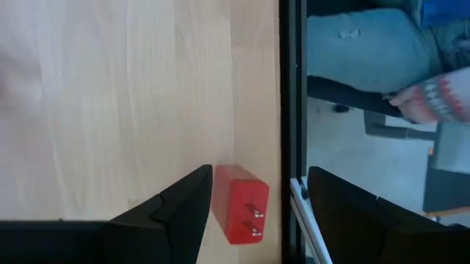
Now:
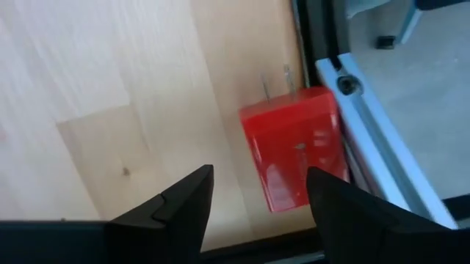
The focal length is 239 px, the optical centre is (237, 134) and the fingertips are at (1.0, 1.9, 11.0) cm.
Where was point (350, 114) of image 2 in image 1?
[307, 211]
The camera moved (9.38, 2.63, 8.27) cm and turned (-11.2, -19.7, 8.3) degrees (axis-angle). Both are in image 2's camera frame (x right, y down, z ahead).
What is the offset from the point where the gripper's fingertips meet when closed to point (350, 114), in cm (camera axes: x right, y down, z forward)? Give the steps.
Match in image 1: (307, 211)
Lens distortion: small
Without the rotation = (307, 211) rotated by (11.2, 19.7, -8.3) degrees = (414, 152)
Parallax in x = 414 - 350 = 64 px
Pixels from centre = 414 - 237 = 177 px
Depth = (focal length * move right - pixels from centre * move ahead) / parallax = (239 * 9.38 - 177 * 8.27) / 64 = (2241.82 - 1463.79) / 64 = 778.03 / 64 = 12.2 cm
Right of the camera = (x - centre x) * depth / focal length = (350 - 237) * 12.2 / 239 = 5.8 cm
Down from the camera = (y - centre y) * depth / focal length = (114 - 134) * 12.2 / 239 = -1.0 cm
Offset = (right, down, depth) - fingertips = (5.8, -1.0, 12.2) - (1.0, 1.9, 11.0) = (4.8, -2.9, 1.2) cm
Between the fingers? no
